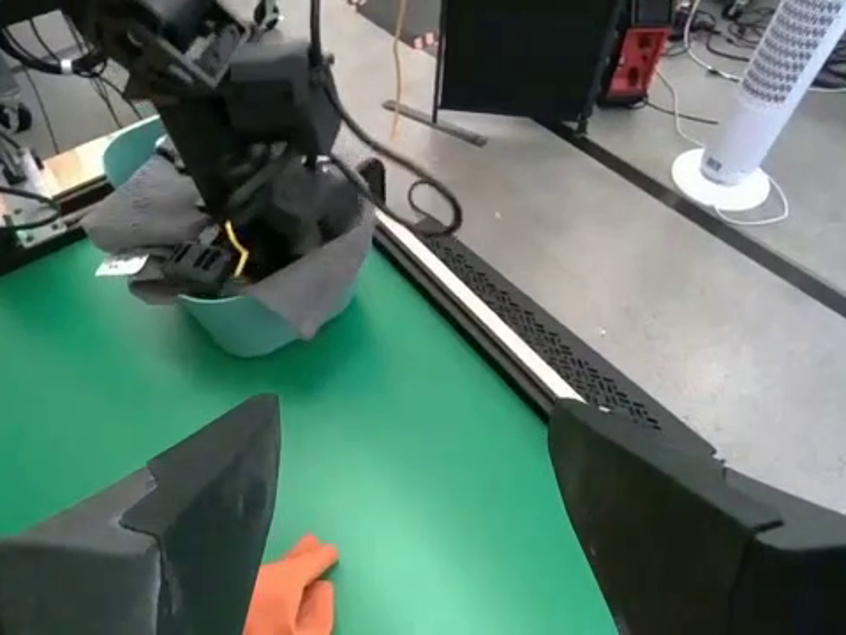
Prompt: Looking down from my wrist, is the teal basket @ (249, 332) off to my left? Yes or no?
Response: yes

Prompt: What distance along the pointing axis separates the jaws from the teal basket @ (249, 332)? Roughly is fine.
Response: roughly 0.39 m

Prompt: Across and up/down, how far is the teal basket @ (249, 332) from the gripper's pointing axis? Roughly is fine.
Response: left by 0.12 m; down by 0.14 m

